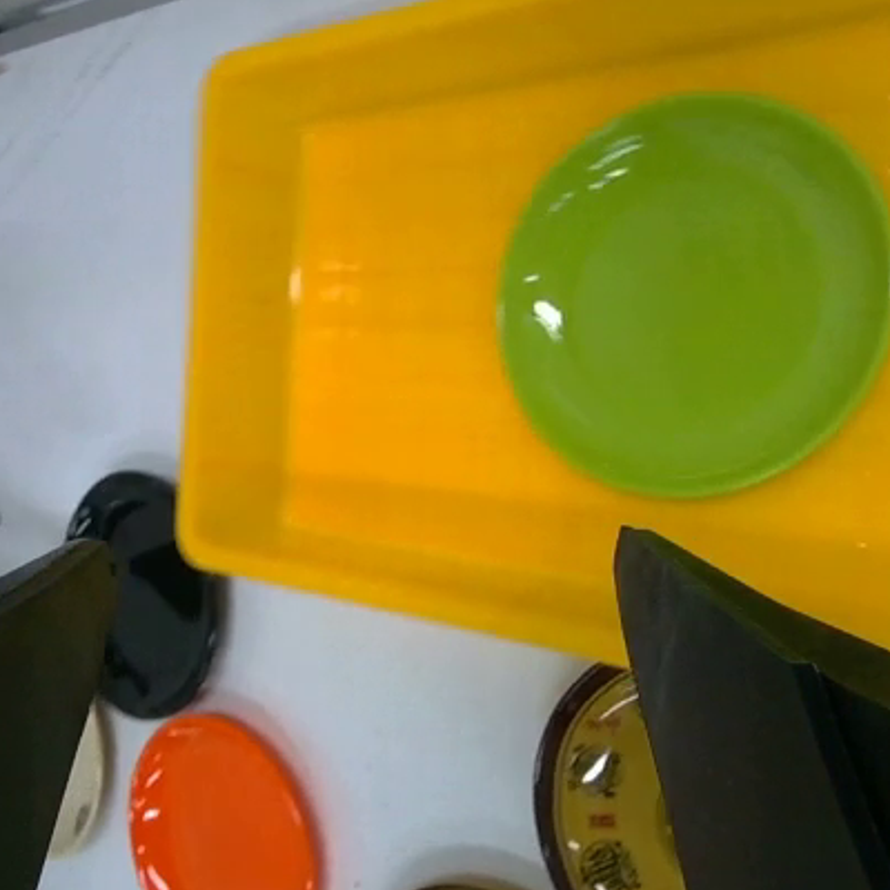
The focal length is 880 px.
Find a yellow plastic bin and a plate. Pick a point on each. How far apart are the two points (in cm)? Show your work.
Yellow plastic bin: pixel (368, 466), depth ≈ 43.5 cm
Plate: pixel (697, 294), depth ≈ 33.0 cm
Gap in the image plane ≈ 14.4 cm
Depth gap = 43.5 - 33.0 = 10.5 cm
Straight-line distance = √(gap in the image plane² + depth gap²) = √(14.4² + 10.5²) = 17.8 cm
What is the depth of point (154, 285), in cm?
54.0
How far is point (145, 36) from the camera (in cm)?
54.6
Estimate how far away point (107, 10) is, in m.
0.574
